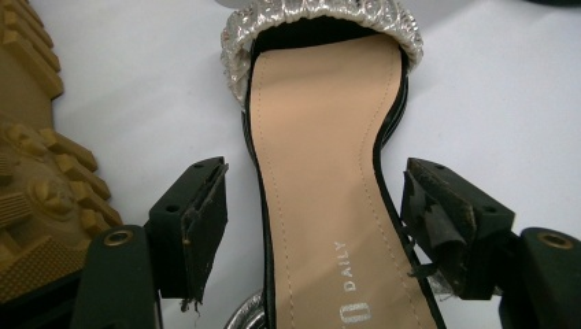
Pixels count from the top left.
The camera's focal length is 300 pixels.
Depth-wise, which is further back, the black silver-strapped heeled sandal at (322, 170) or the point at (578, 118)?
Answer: The point at (578, 118)
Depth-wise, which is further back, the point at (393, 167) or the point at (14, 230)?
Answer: The point at (393, 167)
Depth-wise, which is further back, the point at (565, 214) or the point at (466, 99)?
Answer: The point at (466, 99)
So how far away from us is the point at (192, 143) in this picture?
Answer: 6.2 inches
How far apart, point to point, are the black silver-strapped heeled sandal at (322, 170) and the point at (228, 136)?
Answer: 2.4 inches
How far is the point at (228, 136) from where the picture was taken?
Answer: 6.2 inches
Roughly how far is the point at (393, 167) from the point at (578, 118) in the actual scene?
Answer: 4.2 inches
